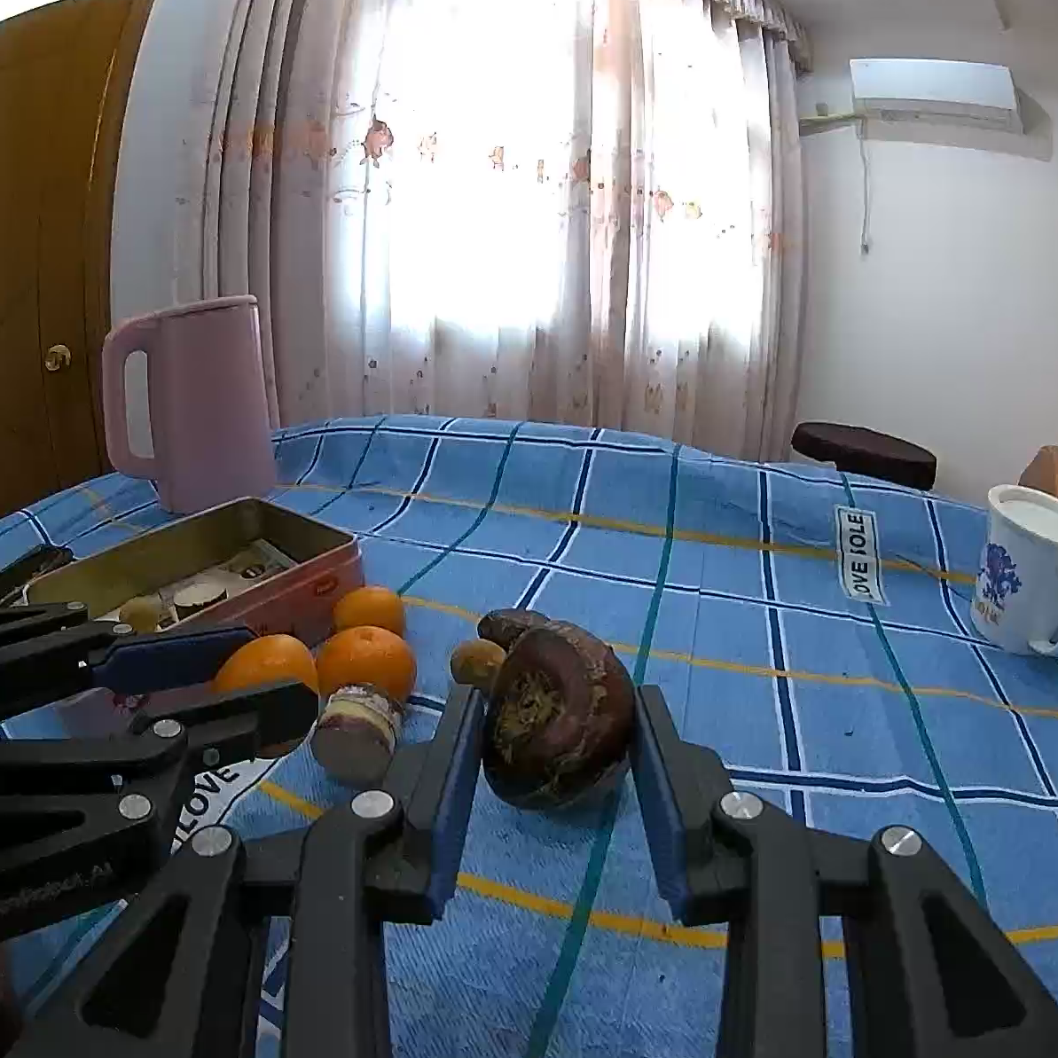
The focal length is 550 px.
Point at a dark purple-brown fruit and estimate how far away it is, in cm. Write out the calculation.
Position in the image: (561, 700)
Edge pixels: (547, 808), (573, 625)
Apparent span = sqrt((573 - 547)^2 + (808 - 625)^2) = 185 px
Physical span: about 4.0 cm
Depth = focal length * physical span / apparent span = 550 * 4.0 / 185 = 11.9 cm
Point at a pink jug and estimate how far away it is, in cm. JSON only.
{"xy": [212, 443], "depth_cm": 46.0}
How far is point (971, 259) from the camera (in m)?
1.52
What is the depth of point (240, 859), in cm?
6.1
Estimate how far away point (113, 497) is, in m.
0.46
